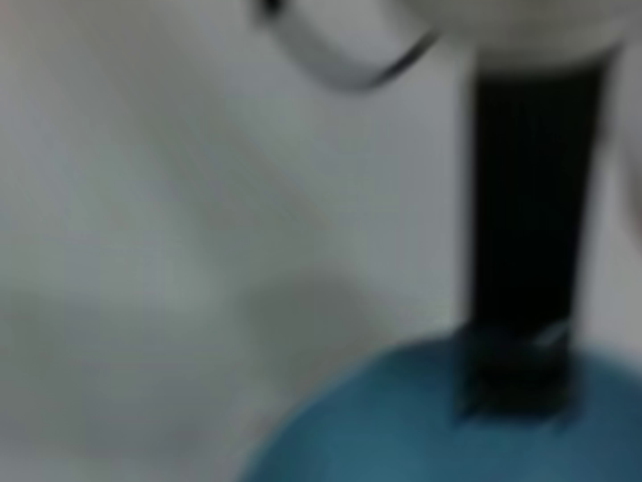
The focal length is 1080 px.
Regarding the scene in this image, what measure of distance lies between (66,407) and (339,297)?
0.12 metres

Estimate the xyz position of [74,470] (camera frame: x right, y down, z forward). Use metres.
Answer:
(-0.085, 0.079, 0.364)

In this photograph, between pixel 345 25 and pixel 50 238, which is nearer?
pixel 50 238

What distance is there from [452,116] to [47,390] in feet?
0.78

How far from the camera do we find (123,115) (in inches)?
17.65

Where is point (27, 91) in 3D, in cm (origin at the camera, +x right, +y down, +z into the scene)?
(-11.9, -6.1, 43.8)

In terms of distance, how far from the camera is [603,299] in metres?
0.49

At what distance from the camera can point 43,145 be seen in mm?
427

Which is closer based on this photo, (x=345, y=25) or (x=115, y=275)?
(x=115, y=275)

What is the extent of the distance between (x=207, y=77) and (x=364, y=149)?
0.248 ft

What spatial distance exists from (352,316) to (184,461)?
9.6 cm

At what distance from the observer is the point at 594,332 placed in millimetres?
479

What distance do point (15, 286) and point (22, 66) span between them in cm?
10.4

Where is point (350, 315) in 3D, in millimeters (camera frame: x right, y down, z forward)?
(12, 30, 434)

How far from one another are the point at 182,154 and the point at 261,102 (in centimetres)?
4.9

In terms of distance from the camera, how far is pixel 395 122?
50.0 cm

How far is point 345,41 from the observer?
51.5 centimetres

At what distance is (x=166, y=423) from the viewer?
383 mm

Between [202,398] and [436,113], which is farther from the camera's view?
[436,113]

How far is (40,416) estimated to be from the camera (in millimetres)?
369

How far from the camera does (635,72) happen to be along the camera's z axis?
554 millimetres
